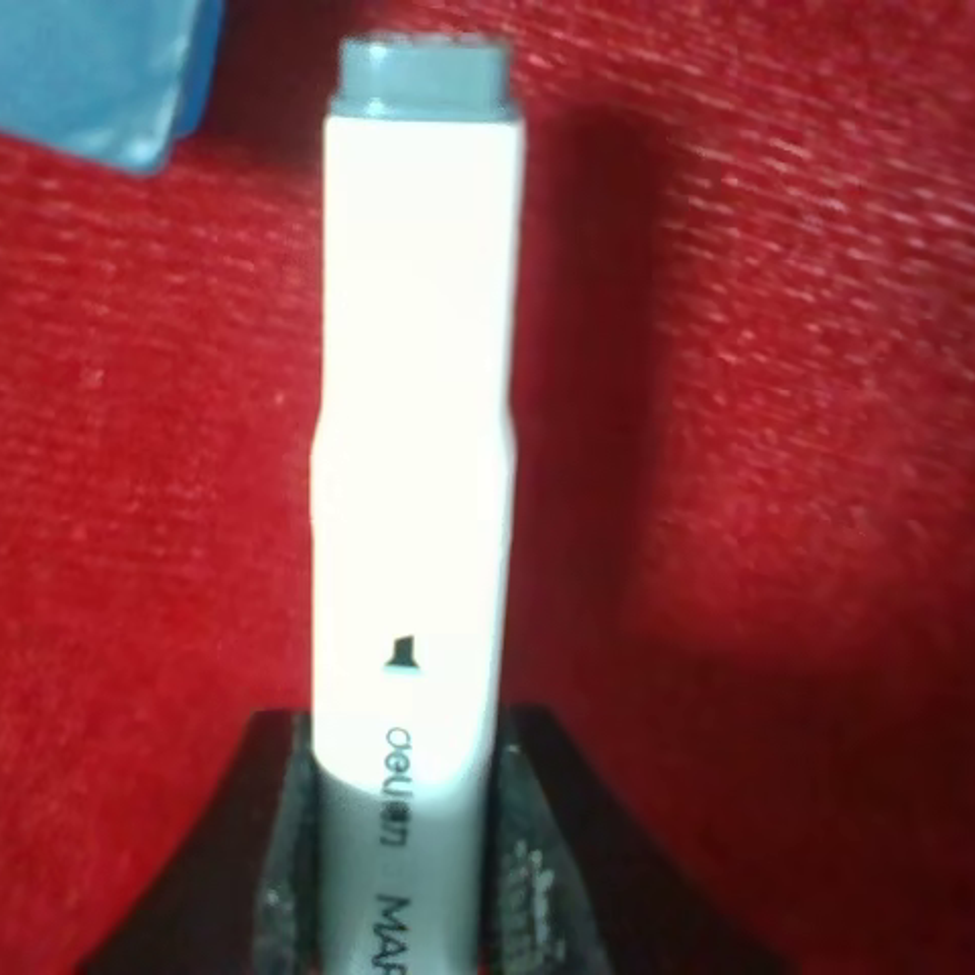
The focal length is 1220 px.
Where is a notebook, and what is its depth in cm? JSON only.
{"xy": [5, 72], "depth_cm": 10.1}
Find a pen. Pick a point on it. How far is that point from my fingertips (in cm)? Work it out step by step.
Where the fingertips would meet: pixel (390, 809), depth ≈ 12.0 cm
Pen: pixel (413, 466), depth ≈ 9.4 cm
Ahead = object depth - fingertip depth = 9.4 - 12.0 = -2.6 cm
Right of the fingertips ≈ 0.1 cm
Down from the fingertips ≈ -3.3 cm
Distance = sqrt(ahead^2 + right^2 + down^2) = sqrt((-2.6)^2 + 0.1^2 + (-3.3)^2) = 4.2 cm
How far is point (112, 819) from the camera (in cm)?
16.1
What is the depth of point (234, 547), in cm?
14.4
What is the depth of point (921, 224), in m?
0.124
